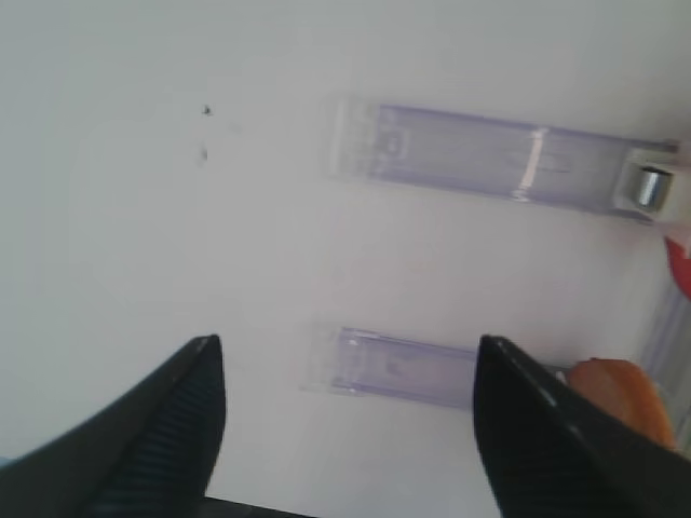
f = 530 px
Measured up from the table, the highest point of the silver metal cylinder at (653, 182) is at 38mm.
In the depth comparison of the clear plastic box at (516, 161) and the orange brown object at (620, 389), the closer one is the orange brown object.
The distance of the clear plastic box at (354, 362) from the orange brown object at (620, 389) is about 124mm.
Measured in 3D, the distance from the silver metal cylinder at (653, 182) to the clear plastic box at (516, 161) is 55mm.
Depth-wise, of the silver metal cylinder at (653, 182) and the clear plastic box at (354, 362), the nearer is the silver metal cylinder.
